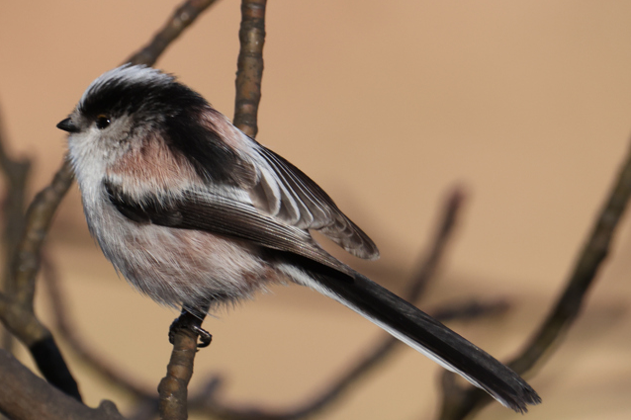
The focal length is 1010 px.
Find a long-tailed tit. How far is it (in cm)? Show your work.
Location: (228, 219)
Edges: (66, 119), (536, 402)
Size in pixels = √((536 - 66)² + (402 - 119)²) = 549 px
Actual size ≈ 13.3 cm
Distance = focal length × actual size / size in pixels = 1010 × 13.3 / 549 = 24.5 cm
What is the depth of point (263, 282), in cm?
25.4
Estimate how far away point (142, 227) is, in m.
0.248
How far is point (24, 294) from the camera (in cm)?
23.2
